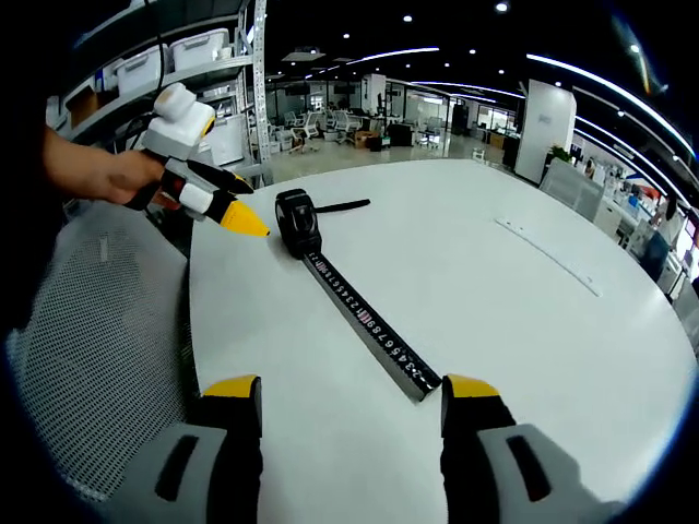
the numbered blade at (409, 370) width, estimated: 2.9 centimeters
